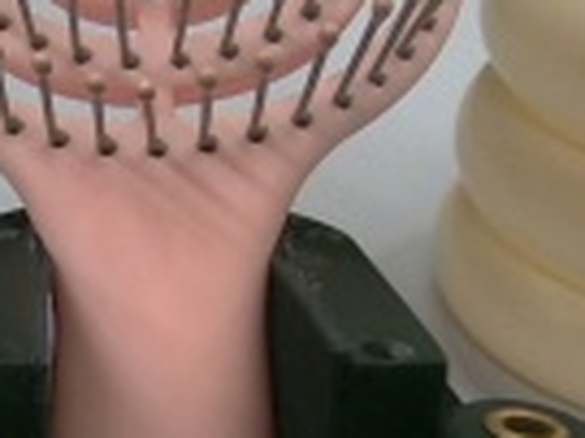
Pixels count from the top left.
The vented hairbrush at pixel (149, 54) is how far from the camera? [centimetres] about 9.6 cm
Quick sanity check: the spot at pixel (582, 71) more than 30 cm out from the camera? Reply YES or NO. NO
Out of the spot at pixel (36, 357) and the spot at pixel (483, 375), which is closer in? the spot at pixel (36, 357)
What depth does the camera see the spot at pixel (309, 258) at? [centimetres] about 10.1 cm
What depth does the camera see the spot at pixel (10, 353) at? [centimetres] about 7.6 cm
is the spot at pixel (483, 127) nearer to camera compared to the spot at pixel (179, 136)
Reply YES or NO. NO
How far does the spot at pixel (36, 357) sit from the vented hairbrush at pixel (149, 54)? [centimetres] about 3.5 cm
